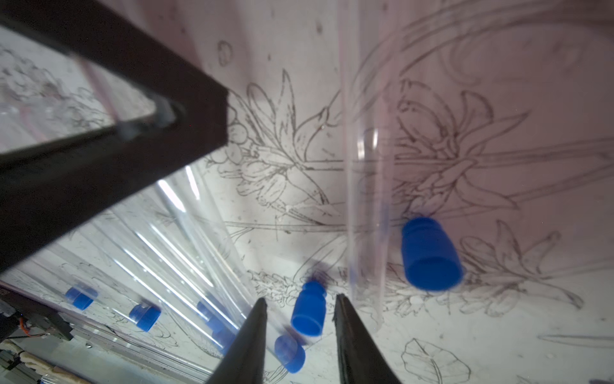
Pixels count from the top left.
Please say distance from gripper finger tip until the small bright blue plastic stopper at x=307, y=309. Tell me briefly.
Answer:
The small bright blue plastic stopper at x=307, y=309 sits 0.2 cm from the gripper's fingertips.
